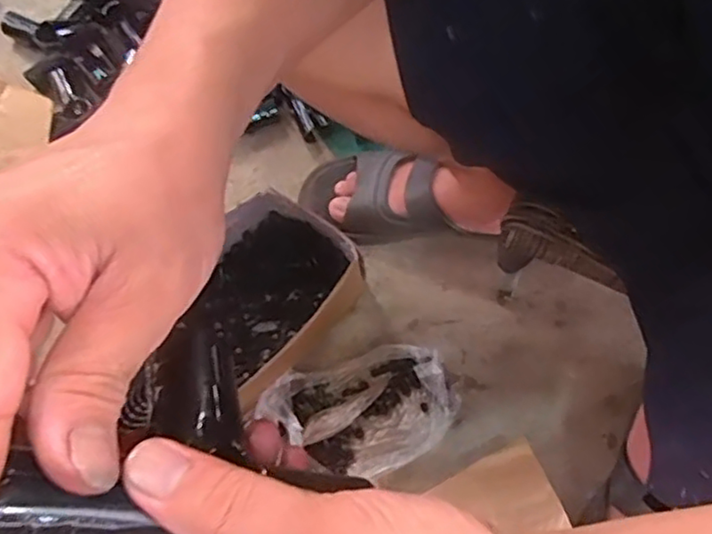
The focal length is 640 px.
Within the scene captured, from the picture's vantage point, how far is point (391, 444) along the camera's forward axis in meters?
0.665

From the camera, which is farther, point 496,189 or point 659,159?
point 496,189

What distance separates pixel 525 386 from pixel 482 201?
20.6 cm

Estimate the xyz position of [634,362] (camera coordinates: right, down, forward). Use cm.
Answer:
(30.7, 10.6, 67.8)

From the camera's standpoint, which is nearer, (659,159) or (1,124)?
(659,159)

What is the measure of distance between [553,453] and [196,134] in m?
0.550

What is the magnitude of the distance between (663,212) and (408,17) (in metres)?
0.217

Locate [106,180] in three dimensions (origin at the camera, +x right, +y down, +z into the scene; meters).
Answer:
(-0.074, -0.026, 0.205)

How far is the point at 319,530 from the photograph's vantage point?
192 millimetres

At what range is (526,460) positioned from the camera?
21.14 inches

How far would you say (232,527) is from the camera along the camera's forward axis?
19.3cm

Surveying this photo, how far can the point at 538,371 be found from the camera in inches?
27.08

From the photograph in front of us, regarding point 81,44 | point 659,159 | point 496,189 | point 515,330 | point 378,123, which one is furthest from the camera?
point 81,44

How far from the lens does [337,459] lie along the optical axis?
0.665m

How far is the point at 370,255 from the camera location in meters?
0.743

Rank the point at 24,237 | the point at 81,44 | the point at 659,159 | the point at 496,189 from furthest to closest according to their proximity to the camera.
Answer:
1. the point at 81,44
2. the point at 496,189
3. the point at 659,159
4. the point at 24,237

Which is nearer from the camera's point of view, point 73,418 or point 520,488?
point 73,418

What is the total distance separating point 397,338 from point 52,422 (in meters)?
0.536

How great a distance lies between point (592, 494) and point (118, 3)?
797mm

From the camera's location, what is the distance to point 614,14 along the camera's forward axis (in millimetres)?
419

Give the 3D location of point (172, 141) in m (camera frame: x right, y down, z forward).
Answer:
(-0.061, -0.042, 0.226)

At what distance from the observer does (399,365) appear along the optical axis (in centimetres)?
68.4

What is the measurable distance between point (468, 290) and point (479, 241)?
6.2cm
